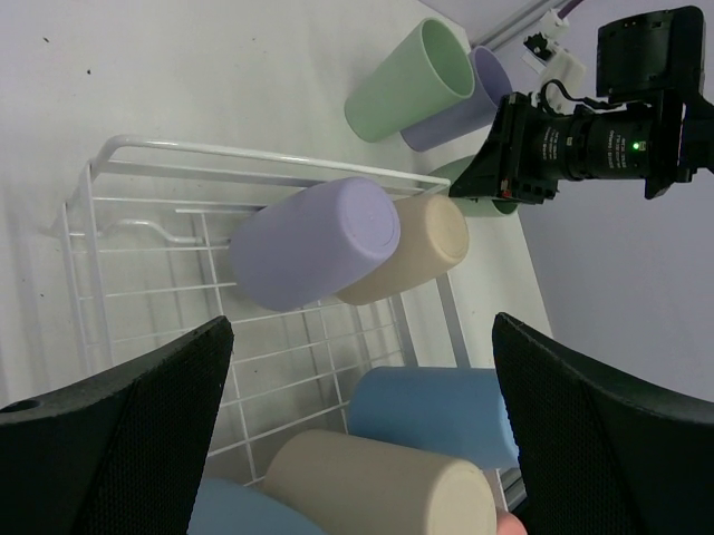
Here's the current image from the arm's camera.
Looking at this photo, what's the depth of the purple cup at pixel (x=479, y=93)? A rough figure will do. About 48cm
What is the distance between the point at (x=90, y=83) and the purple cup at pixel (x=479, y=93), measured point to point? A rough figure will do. About 37cm
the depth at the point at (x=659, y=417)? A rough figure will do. About 6cm
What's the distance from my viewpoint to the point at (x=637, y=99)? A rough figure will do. About 33cm
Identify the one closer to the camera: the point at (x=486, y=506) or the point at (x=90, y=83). The point at (x=486, y=506)
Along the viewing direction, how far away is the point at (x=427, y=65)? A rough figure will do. About 40cm
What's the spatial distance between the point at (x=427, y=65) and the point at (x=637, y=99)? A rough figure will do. About 18cm
